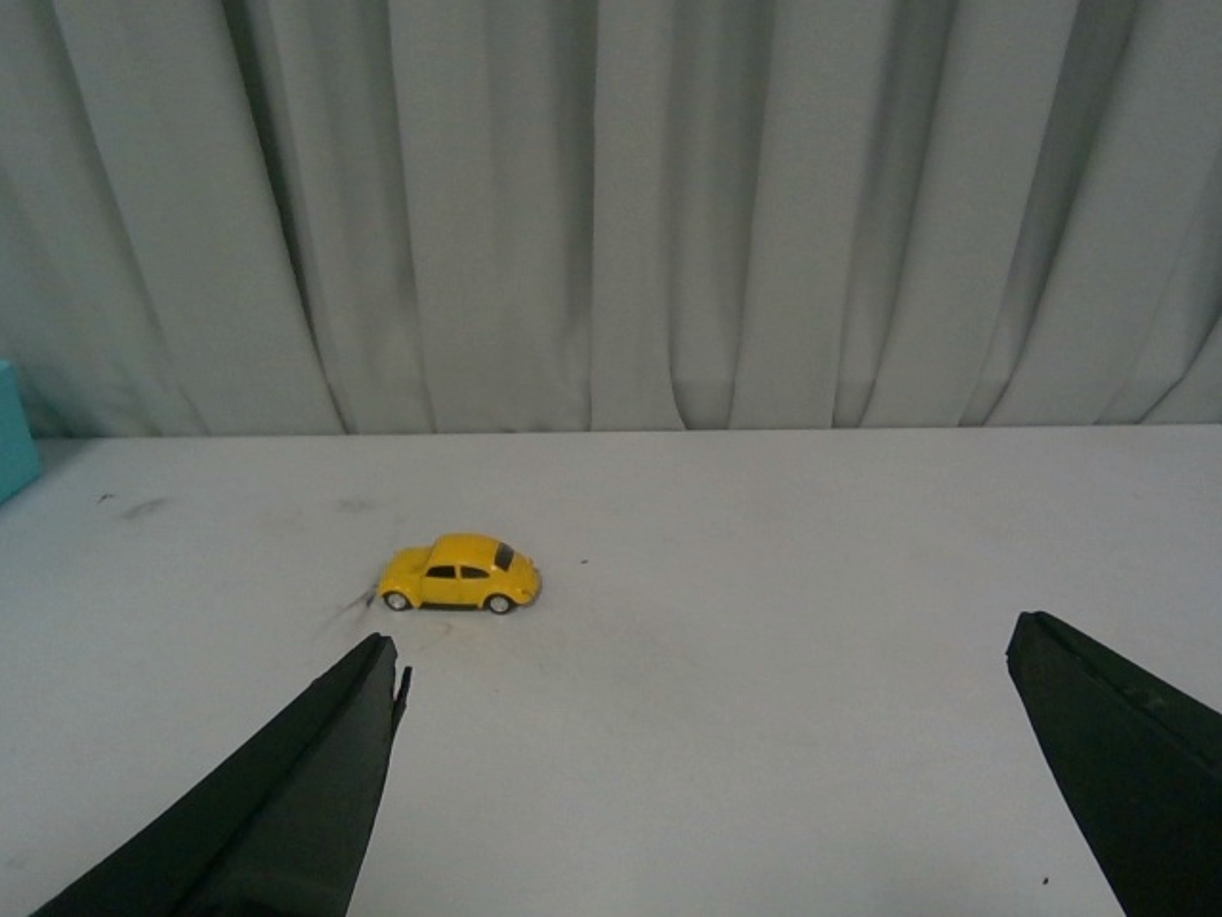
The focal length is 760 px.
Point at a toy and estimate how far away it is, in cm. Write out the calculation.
Position in the image: (468, 572)
Opposite edges: (387, 570), (539, 576)
Size in pixels = √((539 − 387)² + (576 − 570)²) = 152 px
Real size ≈ 9.7 cm
Distance from the camera = focal length × real size ÷ size in pixels = 760 × 9.7 ÷ 152 = 48.5 cm
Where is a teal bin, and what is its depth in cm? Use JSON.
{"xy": [20, 457], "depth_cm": 62.7}
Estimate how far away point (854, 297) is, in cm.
61.4
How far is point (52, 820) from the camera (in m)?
0.365
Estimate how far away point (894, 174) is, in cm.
57.0
